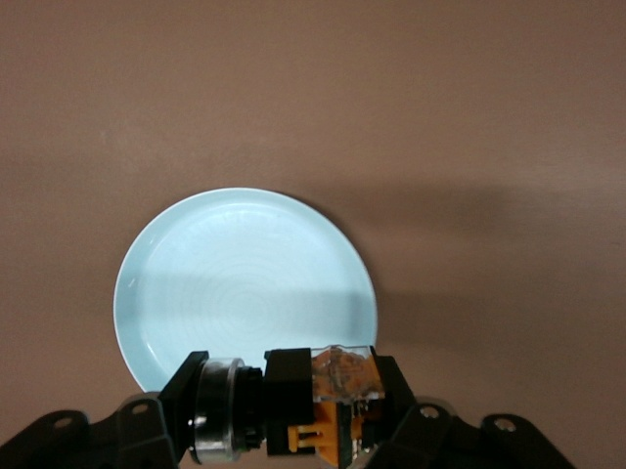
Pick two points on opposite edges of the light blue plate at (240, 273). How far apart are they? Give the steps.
Actual span ~ 17.6 cm
Edges: (113, 305), (357, 254)
Span in pixels = sqrt((357 - 113)**2 + (305 - 254)**2) = 249 px
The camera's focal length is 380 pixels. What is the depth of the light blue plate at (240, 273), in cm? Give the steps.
Depth = focal length * actual span / span in pixels = 380 * 17.6 / 249 = 26.9 cm
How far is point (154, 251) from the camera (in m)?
0.269
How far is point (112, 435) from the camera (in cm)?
10.5
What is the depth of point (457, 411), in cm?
28.6
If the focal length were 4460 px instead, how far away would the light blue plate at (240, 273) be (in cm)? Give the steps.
Depth = focal length * actual span / span in pixels = 4460 * 17.6 / 249 = 315.2 cm
